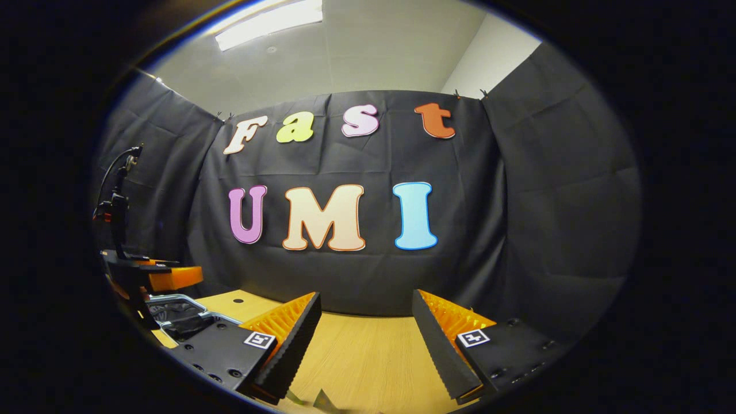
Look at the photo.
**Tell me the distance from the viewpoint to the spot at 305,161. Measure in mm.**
834

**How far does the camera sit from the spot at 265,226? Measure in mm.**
773

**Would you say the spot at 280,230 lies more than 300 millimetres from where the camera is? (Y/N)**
Y

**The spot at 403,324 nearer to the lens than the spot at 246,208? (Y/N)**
Y

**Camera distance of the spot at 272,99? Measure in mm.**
1941

